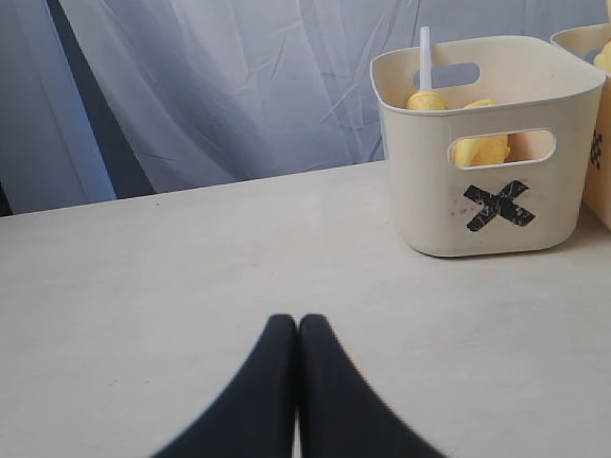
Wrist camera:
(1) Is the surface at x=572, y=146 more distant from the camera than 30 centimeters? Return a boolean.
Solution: True
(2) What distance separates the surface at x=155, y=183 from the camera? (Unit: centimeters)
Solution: About 100.7 centimeters from the camera.
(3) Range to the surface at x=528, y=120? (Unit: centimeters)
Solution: I'd estimate 39.8 centimeters.
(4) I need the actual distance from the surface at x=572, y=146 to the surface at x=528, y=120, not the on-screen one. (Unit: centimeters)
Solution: The distance is about 4.8 centimeters.
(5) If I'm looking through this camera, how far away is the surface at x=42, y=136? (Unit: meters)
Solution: It's roughly 1.018 meters from the lens.
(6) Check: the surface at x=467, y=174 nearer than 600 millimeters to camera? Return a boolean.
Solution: True
